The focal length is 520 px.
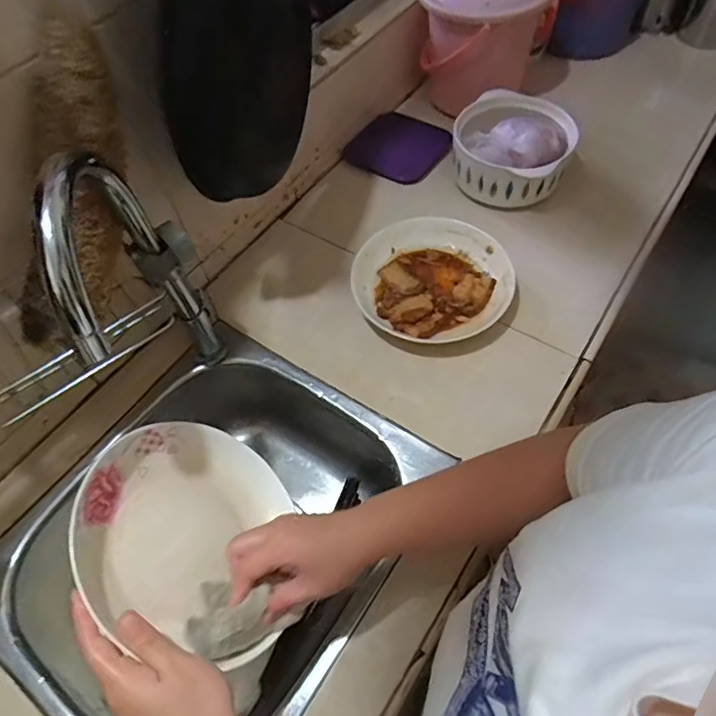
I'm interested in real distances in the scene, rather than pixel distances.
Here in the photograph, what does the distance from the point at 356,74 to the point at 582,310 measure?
0.508 m

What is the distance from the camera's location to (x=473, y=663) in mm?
363

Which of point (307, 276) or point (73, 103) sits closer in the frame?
point (73, 103)

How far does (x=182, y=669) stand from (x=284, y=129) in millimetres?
549

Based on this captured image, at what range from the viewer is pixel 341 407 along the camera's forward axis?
0.630 meters

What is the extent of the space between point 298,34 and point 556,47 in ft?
3.019

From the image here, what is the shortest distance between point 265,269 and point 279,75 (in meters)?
0.260

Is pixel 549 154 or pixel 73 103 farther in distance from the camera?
pixel 549 154

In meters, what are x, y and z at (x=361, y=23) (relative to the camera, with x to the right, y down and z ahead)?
(0.006, -0.506, 0.781)

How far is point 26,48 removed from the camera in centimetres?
42.4

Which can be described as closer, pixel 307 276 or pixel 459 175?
pixel 307 276

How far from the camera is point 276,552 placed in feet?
1.332

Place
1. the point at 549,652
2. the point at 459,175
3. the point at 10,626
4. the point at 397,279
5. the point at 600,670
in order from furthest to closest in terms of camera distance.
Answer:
the point at 459,175, the point at 397,279, the point at 10,626, the point at 549,652, the point at 600,670

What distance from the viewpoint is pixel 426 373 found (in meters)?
0.623

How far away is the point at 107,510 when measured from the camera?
0.415m

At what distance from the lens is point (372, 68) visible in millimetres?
837

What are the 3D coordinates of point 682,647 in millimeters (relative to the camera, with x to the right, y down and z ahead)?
(136, 122, 217)

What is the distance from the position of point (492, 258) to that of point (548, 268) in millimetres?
100

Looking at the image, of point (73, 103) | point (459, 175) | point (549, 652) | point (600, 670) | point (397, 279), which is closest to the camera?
point (600, 670)

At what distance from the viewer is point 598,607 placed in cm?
25.9

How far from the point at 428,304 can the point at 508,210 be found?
23.5 cm

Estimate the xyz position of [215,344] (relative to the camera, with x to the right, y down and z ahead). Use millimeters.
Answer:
(-184, -18, 666)

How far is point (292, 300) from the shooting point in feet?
2.361
